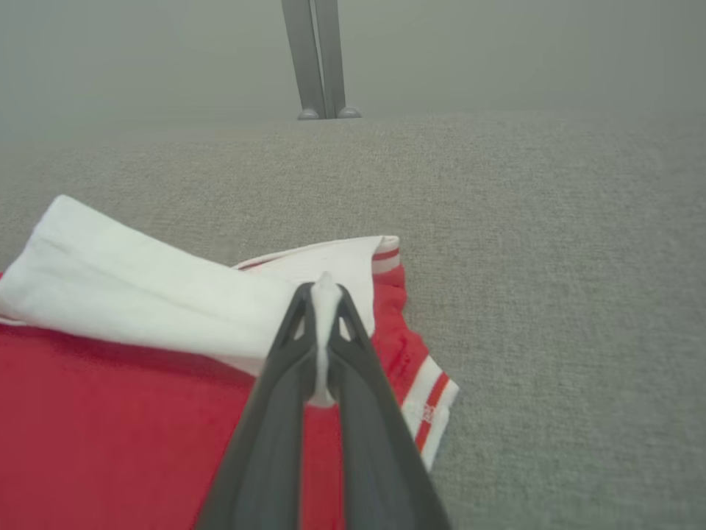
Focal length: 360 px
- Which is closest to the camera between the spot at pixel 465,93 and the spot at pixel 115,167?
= spot at pixel 115,167
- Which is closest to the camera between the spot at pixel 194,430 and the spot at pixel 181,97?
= spot at pixel 194,430
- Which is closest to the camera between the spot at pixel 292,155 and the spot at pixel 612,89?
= spot at pixel 292,155
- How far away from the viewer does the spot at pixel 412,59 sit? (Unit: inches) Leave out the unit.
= 20.9
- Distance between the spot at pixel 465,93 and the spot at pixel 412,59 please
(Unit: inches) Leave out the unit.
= 3.7
